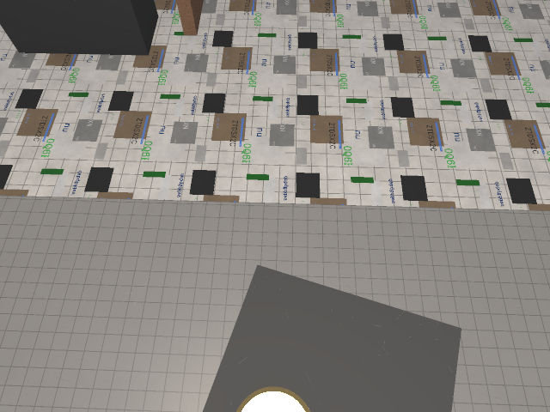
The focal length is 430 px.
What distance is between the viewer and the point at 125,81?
61.62 inches

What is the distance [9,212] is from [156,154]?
852 millimetres

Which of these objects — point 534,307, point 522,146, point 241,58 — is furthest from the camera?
point 241,58

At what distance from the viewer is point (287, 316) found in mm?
499

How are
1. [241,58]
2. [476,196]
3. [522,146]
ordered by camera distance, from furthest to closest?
[241,58], [522,146], [476,196]

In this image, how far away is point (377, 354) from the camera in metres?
0.478

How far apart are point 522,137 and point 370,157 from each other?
519 mm

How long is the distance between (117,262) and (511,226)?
506mm

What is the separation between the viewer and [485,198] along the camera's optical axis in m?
1.316

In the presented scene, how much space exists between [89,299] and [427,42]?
1.581 metres

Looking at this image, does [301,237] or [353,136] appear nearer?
[301,237]

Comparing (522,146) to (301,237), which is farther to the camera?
(522,146)

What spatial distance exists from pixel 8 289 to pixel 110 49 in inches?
51.84

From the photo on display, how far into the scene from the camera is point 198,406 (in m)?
0.456

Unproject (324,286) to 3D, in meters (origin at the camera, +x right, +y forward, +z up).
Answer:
(0.059, 0.516, -0.097)

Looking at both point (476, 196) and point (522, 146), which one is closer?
point (476, 196)

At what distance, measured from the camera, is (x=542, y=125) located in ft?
4.764

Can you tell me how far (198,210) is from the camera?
57.0 centimetres

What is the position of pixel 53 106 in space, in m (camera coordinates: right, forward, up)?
(-0.778, 1.510, 0.352)

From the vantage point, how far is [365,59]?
5.282ft

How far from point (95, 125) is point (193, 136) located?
342 mm

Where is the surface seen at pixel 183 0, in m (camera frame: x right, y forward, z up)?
(-0.329, 1.544, 0.740)

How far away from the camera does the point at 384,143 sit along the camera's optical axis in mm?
1420
